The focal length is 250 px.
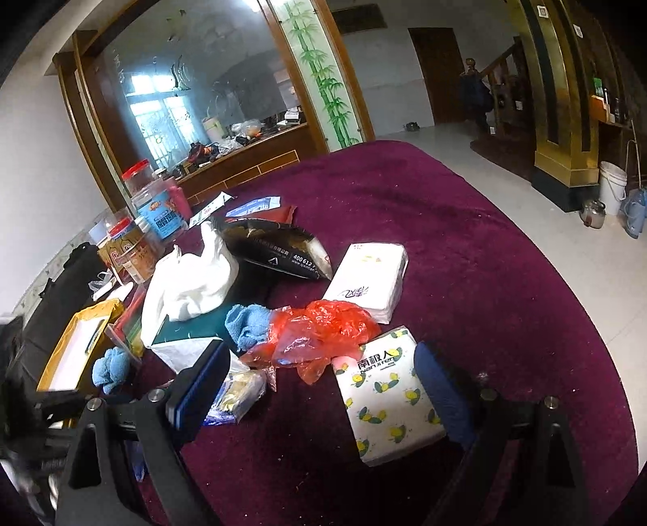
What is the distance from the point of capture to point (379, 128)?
12.048 ft

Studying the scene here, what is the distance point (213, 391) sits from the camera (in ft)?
0.280

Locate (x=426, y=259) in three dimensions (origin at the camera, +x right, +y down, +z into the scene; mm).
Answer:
(100, -12, 226)

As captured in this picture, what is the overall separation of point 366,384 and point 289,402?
2.58 inches

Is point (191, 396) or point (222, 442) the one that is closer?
point (191, 396)

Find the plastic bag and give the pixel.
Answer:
(320, 332)

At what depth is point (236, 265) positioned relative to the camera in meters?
0.197

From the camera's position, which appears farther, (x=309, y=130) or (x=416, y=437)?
(x=309, y=130)

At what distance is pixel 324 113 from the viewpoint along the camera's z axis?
1134mm

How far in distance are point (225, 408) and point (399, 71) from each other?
471.8cm

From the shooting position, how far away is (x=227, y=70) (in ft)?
3.080

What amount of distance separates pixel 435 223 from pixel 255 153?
110.6 centimetres

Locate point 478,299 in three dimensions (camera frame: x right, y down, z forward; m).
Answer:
(0.124, 0.022, 0.169)

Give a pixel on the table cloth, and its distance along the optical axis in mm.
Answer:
(465,243), 220 mm

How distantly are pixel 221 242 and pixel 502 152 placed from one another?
2.948 meters

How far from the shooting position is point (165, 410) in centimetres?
6.0

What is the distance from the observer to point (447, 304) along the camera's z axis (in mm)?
179

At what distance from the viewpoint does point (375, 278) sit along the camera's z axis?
197 mm

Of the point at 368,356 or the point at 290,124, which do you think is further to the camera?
the point at 290,124
